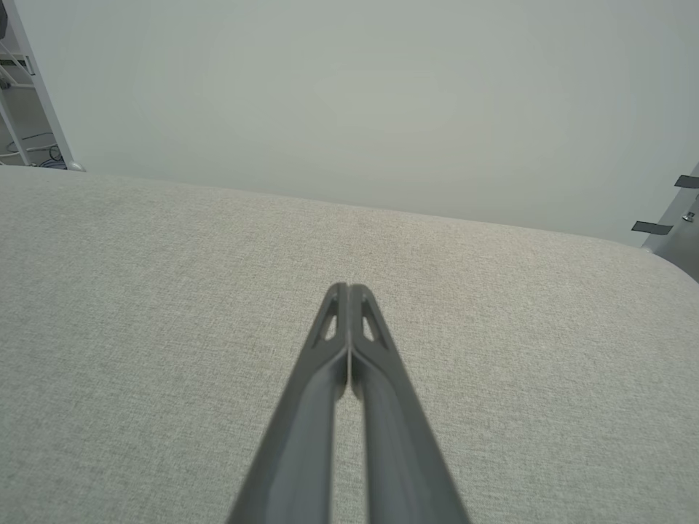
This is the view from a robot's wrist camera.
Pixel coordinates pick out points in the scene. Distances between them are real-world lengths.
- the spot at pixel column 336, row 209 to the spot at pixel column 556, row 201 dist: 42.6 centimeters
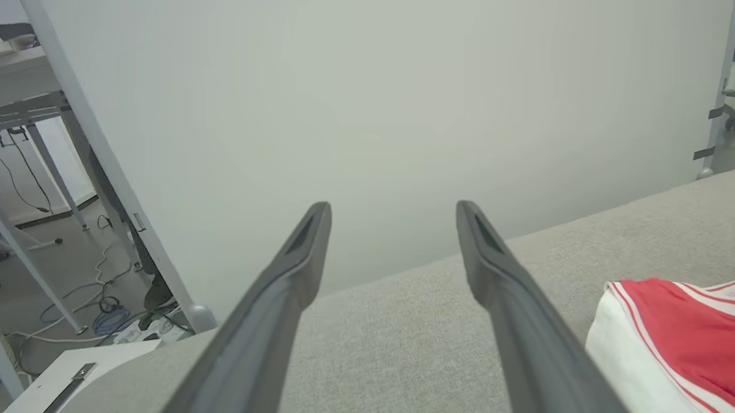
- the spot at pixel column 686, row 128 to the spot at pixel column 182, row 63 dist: 98.5 centimeters
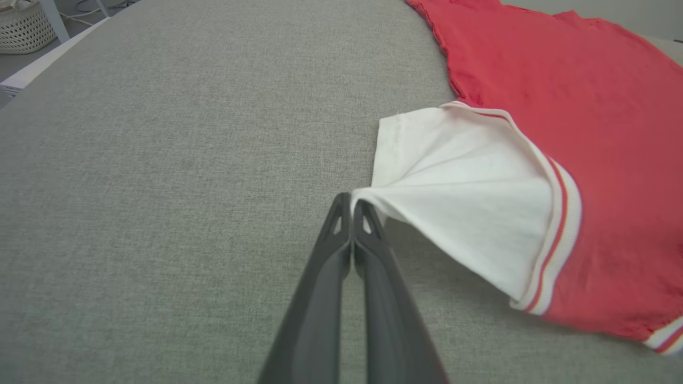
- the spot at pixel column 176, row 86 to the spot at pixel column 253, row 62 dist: 6.6 centimeters
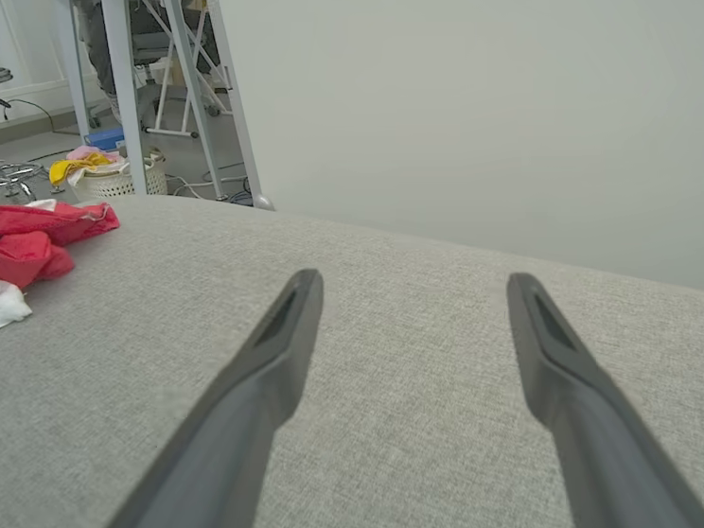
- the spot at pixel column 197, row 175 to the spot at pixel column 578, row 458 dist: 187.4 centimeters
